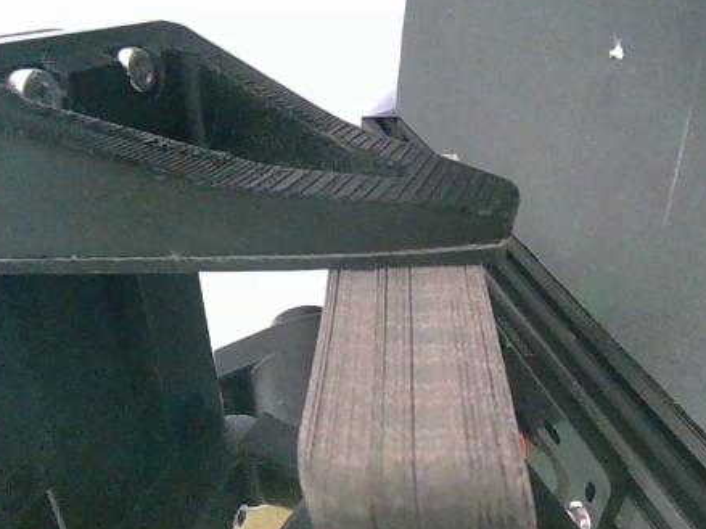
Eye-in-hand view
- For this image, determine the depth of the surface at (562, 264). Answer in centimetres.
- ~29.8 cm
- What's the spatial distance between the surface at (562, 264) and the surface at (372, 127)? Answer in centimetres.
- ~30.0 cm
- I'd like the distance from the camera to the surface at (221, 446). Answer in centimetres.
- ~14.8 cm
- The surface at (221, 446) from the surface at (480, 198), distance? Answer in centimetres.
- ~9.6 cm
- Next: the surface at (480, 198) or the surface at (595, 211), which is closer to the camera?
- the surface at (480, 198)
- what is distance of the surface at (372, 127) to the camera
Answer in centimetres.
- ~55.9 cm
